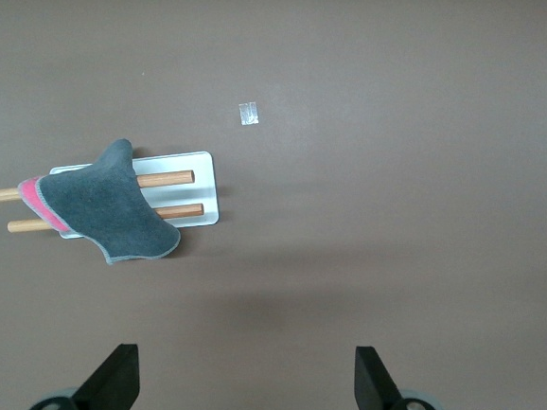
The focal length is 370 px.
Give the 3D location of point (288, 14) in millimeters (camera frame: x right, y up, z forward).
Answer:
(21, 267, 518)

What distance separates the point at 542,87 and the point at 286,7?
0.378 metres

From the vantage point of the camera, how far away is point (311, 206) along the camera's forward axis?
0.537 m

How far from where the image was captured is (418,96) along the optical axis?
0.522 m

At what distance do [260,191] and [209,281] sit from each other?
0.510 feet

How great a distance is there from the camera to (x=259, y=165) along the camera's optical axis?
53.5 centimetres

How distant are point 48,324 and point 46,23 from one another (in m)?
0.447

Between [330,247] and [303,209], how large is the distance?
6.9 centimetres

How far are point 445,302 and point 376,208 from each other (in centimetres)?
17.6

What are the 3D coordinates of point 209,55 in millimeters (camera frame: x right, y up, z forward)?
(-91, 212, 525)

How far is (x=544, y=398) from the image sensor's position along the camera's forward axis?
0.550 meters

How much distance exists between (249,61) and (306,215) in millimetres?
235

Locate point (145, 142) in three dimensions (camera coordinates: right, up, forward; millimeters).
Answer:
(-187, 91, 536)

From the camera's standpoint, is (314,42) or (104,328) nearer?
(314,42)

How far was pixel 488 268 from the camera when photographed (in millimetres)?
537

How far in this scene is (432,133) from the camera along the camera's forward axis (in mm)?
526

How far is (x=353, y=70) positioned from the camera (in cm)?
52.2

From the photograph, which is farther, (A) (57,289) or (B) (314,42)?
(A) (57,289)

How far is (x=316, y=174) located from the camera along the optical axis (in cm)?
53.4

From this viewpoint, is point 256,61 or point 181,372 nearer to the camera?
point 256,61

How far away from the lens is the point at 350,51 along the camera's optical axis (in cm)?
52.0
